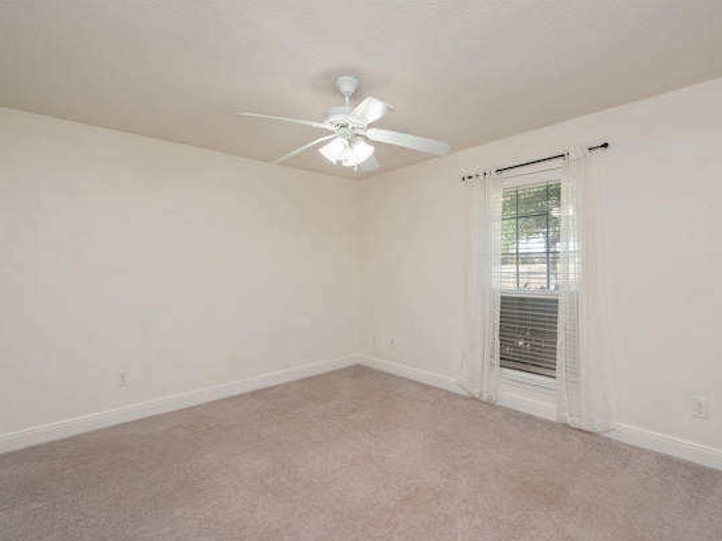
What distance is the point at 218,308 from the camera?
12.2 ft

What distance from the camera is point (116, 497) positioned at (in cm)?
213

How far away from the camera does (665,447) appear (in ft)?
8.05

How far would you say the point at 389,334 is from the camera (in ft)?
14.7

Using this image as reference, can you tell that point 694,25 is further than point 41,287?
No

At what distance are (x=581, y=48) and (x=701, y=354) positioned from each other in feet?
6.61

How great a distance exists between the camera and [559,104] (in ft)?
8.53

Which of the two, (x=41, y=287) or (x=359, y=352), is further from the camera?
(x=359, y=352)

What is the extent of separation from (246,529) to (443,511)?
988 millimetres

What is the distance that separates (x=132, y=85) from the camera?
2.38m

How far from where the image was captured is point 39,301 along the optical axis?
284cm

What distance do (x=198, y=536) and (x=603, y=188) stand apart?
330 cm

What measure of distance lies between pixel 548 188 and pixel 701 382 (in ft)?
5.60

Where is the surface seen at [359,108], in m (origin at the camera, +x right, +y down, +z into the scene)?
(-0.01, -0.79, 1.83)

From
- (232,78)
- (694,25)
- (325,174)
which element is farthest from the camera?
(325,174)

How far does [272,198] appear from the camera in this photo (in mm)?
4093

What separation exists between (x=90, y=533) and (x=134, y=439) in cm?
105

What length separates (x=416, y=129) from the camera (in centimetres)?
301

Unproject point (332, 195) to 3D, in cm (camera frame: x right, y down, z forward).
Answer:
(-34, -91, 461)

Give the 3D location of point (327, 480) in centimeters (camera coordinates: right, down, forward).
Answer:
(-20, 124, 225)

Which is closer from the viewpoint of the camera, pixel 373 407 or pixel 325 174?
pixel 373 407

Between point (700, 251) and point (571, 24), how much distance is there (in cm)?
167

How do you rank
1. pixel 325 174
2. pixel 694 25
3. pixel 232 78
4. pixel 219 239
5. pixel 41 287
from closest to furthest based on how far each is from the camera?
pixel 694 25
pixel 232 78
pixel 41 287
pixel 219 239
pixel 325 174
